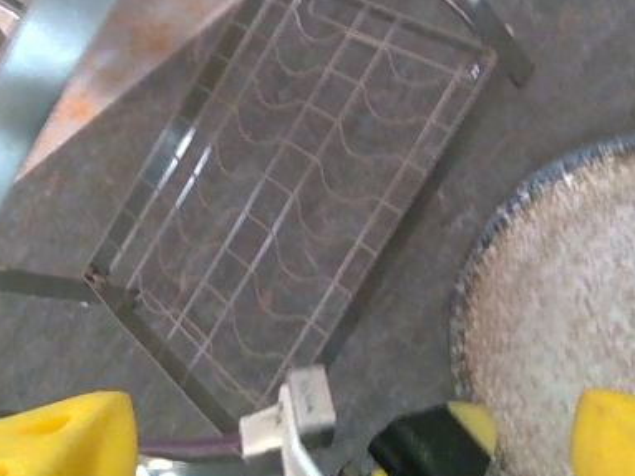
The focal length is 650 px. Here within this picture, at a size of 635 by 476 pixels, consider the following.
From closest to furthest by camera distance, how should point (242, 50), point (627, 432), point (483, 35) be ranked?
point (627, 432), point (483, 35), point (242, 50)

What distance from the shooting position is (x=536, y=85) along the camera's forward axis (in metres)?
0.508

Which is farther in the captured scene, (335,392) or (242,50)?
(242,50)

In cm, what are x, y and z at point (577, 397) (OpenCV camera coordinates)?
(17.5, 10.6, 43.6)

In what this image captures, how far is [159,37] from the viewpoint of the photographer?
74.9 cm

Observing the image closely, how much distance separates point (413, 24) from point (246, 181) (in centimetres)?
21.6

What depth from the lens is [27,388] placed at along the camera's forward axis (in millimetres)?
789

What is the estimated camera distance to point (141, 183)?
66.4cm

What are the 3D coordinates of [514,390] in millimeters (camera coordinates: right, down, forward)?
(139, 107, 461)

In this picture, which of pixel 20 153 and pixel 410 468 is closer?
pixel 20 153

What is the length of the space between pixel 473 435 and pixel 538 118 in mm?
265

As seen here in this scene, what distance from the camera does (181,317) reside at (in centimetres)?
63.6

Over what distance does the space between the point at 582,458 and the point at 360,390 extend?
0.463 meters

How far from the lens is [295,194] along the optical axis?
58.7cm

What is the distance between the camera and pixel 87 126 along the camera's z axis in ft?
2.745

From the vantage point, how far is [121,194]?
0.768m

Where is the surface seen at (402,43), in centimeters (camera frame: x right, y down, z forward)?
(7.4, -16.9, 55.0)

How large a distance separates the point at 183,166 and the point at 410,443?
413 mm

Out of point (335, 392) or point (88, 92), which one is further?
point (88, 92)

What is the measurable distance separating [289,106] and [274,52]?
64mm

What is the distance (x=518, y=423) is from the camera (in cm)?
45.5

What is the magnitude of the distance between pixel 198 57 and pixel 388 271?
368 millimetres

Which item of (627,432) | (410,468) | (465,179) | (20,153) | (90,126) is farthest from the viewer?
(90,126)
